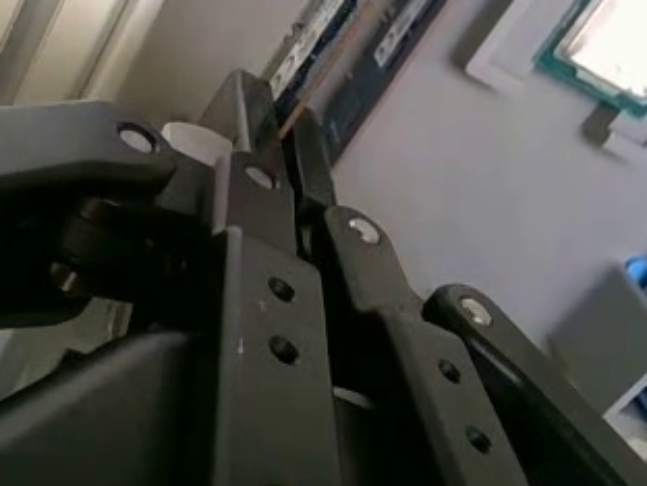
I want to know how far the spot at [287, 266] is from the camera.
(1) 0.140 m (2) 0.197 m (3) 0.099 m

3

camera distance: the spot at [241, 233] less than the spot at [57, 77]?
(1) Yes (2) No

1

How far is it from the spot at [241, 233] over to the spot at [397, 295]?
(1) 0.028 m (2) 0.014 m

1

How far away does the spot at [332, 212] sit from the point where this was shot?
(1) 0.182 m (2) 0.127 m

2

